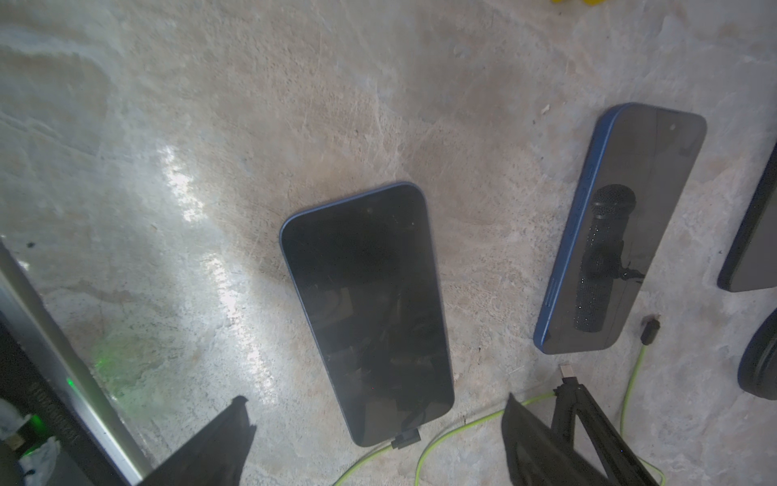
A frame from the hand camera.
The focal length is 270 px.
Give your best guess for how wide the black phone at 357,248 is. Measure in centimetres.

around 6.9 centimetres

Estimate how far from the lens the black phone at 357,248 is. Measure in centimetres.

around 13.2 centimetres

